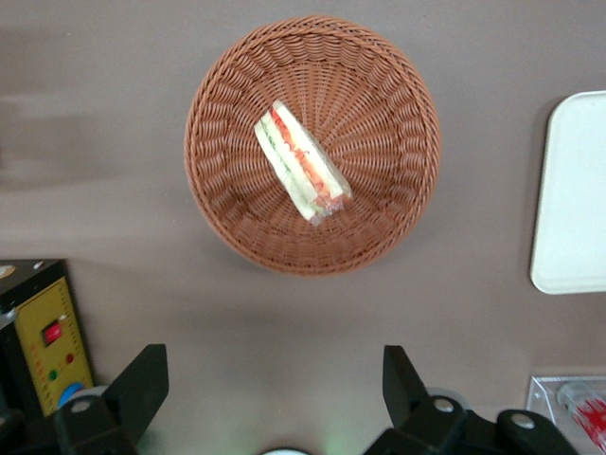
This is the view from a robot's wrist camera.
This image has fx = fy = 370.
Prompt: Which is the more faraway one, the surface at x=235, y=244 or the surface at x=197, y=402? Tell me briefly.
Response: The surface at x=197, y=402 is the more distant one.

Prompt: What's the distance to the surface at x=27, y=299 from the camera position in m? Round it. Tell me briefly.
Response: 0.46 m from the camera.

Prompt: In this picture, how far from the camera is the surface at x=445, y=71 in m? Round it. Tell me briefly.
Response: Its depth is about 0.44 m.

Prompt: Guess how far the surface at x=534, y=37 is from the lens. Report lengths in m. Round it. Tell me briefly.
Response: The surface at x=534, y=37 sits about 0.42 m away.

